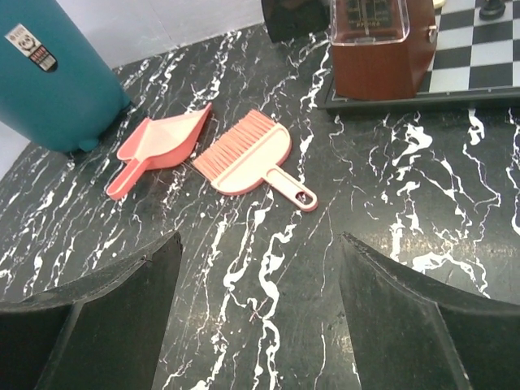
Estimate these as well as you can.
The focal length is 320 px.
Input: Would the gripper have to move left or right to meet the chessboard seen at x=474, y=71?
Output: right
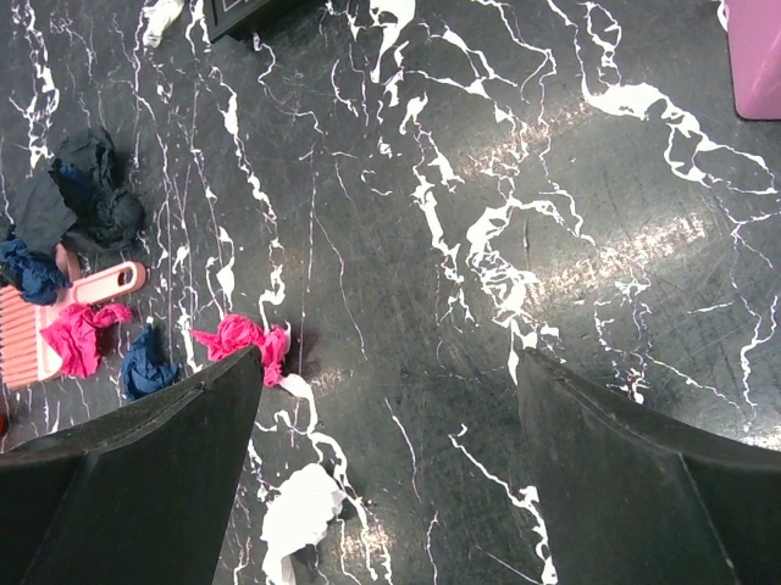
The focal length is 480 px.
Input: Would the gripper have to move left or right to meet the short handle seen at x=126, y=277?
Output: left
